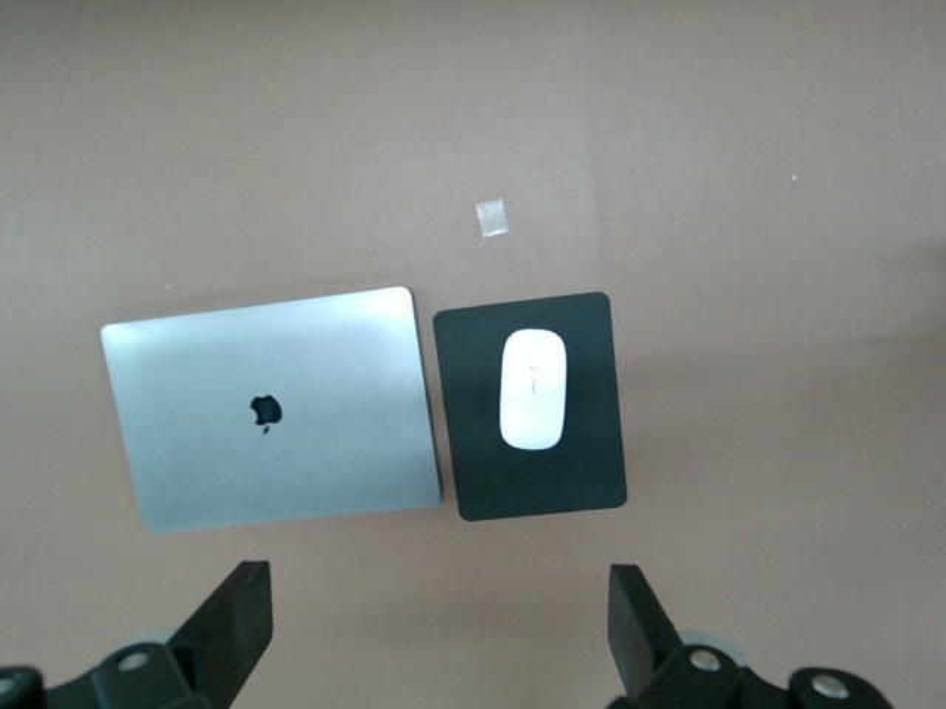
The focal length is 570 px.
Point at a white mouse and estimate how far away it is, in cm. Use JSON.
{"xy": [534, 353], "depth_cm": 52.6}
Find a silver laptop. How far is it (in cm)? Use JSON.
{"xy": [281, 409], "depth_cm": 55.0}
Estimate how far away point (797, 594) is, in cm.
56.2
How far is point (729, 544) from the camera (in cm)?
55.7
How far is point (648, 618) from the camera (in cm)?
12.0
